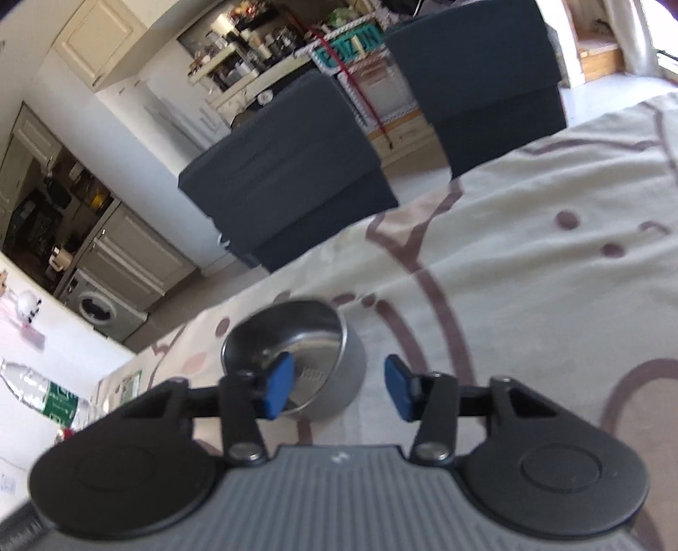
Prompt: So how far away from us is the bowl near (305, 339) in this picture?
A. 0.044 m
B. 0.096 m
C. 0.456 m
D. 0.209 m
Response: D

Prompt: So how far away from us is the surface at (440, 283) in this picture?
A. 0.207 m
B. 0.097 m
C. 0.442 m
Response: A

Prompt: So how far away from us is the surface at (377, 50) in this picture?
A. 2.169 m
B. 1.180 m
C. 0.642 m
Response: B

